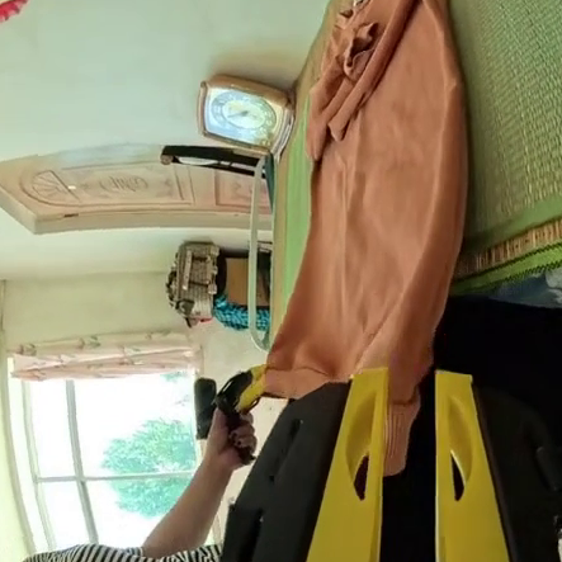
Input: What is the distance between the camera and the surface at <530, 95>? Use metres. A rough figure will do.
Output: The surface at <530, 95> sits about 0.19 m away.
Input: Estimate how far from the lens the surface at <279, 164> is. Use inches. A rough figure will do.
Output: About 62 in.
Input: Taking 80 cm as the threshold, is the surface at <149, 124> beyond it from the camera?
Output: yes
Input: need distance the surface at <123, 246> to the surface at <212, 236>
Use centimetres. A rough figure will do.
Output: The distance is about 77 cm.
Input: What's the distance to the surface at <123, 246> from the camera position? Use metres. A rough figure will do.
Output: It's roughly 2.92 m from the lens.
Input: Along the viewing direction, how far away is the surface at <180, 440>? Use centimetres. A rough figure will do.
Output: About 330 cm.
